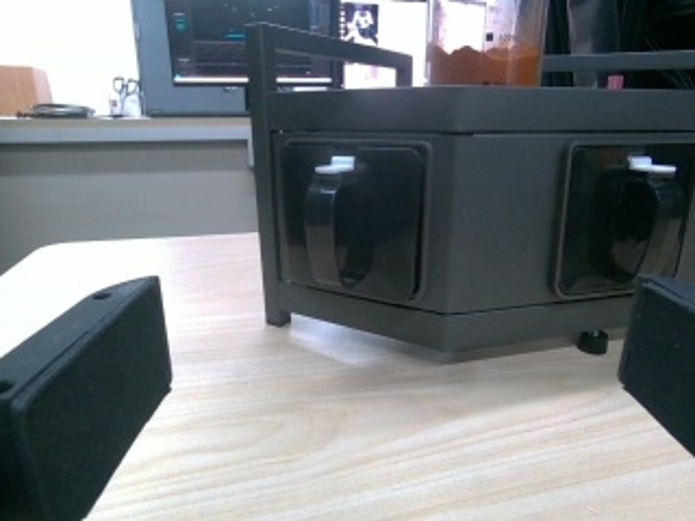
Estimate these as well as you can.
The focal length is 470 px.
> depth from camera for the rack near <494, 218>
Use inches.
Its depth is about 8.9 in.
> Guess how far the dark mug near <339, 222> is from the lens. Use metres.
Somewhere near 0.220 m.
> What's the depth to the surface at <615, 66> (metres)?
Roughly 0.392 m from the viewpoint.
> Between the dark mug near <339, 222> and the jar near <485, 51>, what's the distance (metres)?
~0.116 m
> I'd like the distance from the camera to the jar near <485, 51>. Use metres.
The depth is 0.238 m.
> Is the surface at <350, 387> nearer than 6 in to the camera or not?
No
